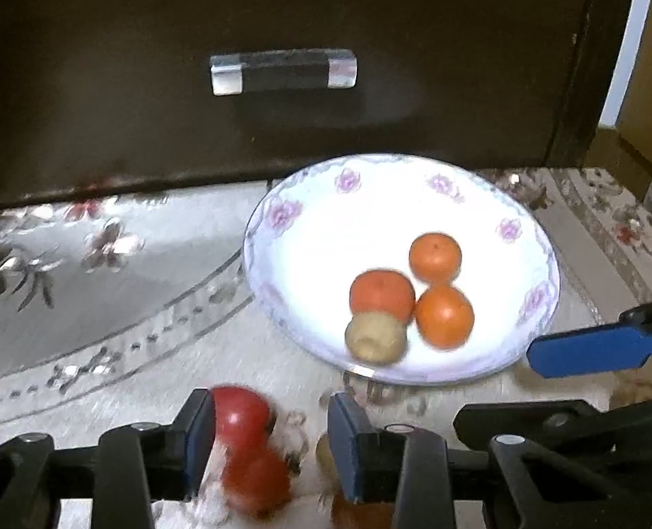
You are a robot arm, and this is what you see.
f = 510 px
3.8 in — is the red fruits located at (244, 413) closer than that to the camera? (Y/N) N.
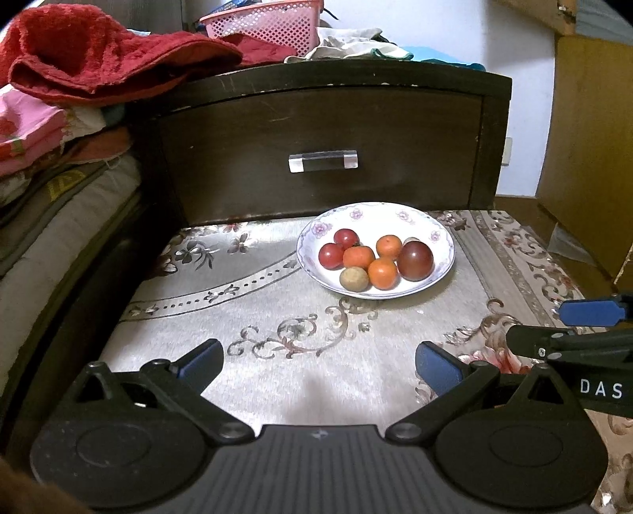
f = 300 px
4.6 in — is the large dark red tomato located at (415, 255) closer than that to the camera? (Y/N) N.
